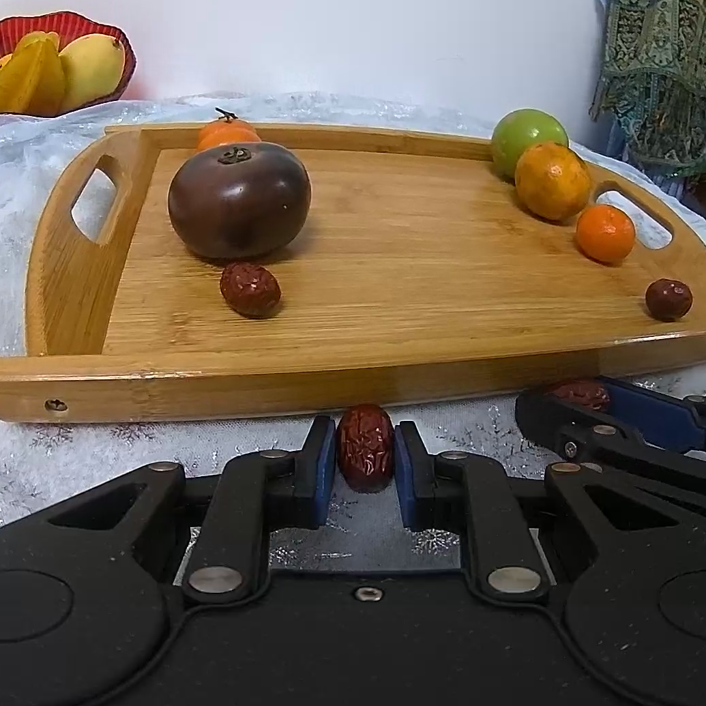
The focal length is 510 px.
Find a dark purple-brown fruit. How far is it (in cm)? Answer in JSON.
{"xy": [239, 200], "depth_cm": 20.0}
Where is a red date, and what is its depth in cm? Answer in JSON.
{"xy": [364, 432], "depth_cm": 14.8}
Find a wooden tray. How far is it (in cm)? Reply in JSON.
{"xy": [421, 287], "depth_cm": 23.0}
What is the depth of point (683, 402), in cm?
15.3
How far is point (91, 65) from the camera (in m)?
0.402
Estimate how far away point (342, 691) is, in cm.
4.2
